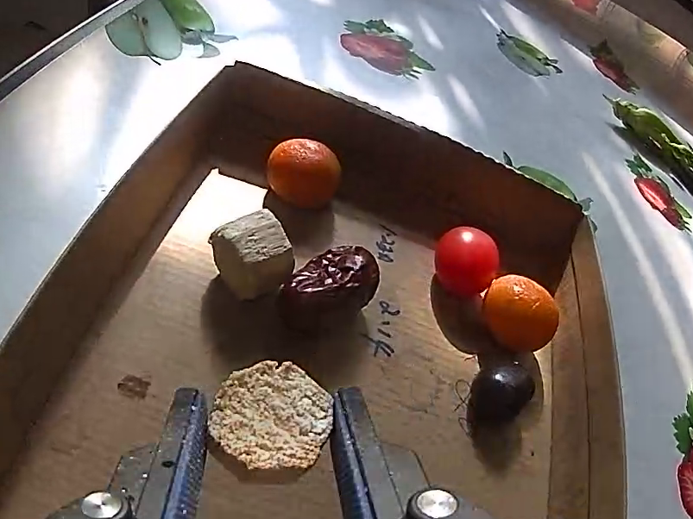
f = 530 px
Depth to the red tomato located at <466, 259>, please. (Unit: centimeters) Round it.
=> 21
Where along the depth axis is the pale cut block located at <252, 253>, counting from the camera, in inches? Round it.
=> 7
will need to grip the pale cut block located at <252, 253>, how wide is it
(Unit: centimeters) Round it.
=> 3
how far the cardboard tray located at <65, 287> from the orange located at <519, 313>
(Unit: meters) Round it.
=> 0.17
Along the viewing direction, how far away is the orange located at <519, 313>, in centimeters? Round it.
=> 20
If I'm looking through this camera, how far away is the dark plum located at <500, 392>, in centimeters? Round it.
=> 18
